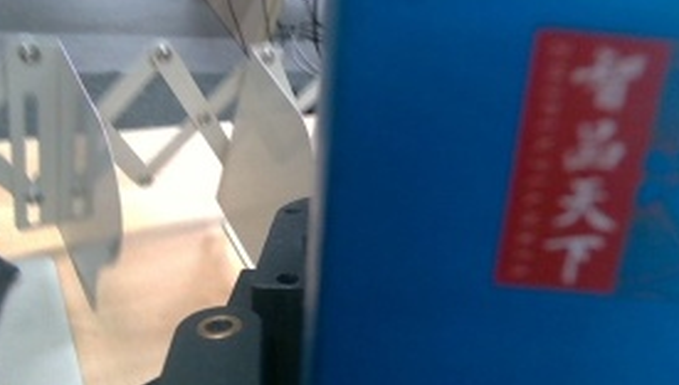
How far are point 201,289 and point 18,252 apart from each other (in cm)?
11.8

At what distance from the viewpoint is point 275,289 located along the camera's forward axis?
0.083 meters

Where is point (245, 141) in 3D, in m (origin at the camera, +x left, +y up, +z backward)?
(0.063, 0.034, -0.362)

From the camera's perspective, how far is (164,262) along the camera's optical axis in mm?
383

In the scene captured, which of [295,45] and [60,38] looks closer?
[60,38]

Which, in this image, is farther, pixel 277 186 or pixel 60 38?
pixel 60 38

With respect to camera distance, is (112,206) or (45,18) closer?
(112,206)

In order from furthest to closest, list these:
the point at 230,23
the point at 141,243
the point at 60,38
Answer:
the point at 230,23 → the point at 60,38 → the point at 141,243

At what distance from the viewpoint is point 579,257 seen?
0.171ft

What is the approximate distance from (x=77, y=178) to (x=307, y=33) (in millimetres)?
1786

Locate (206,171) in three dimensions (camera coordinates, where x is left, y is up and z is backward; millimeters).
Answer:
(115, 18, -466)

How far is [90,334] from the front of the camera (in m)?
0.327

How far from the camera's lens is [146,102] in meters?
1.500

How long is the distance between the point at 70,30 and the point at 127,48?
162mm

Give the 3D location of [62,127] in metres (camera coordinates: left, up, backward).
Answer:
(0.152, 0.036, -0.298)

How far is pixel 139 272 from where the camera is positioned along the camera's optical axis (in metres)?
0.370

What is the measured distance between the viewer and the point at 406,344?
56mm

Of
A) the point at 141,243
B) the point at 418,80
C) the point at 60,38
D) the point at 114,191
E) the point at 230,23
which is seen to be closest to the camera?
the point at 418,80

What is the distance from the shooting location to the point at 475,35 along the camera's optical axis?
0.158 ft

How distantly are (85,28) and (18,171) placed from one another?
1.534 m

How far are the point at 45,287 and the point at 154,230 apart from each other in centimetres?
8.5

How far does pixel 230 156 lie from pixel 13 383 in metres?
0.189

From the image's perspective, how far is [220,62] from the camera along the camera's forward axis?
1765 mm
